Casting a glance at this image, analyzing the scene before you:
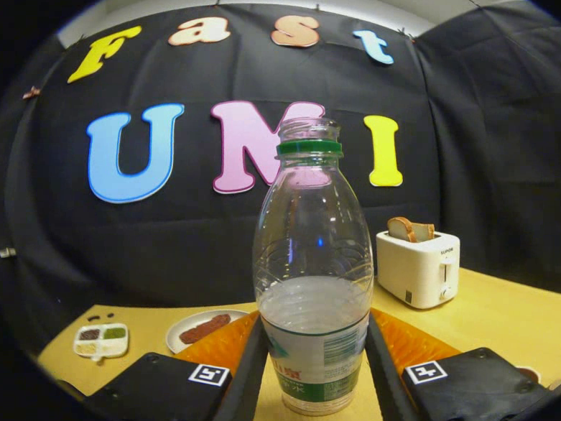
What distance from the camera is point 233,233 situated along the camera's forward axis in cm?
60.7

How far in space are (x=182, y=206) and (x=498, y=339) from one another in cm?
75.9

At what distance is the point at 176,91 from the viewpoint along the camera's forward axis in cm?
56.8

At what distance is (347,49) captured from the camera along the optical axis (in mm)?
715

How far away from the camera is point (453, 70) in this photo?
68.5 cm

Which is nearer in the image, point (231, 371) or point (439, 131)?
point (231, 371)

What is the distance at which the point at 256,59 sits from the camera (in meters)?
0.627

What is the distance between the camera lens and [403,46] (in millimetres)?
797

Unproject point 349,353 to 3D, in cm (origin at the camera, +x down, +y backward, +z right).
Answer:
(8.7, -9.9, 3.3)

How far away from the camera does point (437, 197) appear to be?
2.652ft

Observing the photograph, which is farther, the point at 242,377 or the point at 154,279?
the point at 154,279

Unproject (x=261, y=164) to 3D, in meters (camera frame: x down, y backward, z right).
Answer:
(-0.143, -0.628, -0.055)

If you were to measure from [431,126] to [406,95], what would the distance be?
0.193 metres

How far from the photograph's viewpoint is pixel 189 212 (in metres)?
0.581

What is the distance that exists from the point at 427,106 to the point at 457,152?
28.0cm

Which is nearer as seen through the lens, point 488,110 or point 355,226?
point 355,226

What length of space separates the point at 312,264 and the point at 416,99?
107.8 cm

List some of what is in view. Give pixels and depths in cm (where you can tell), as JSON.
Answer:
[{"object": "orange coaster", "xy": [417, 341], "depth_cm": 8.2}, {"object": "wooden tabletop", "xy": [522, 321]}]
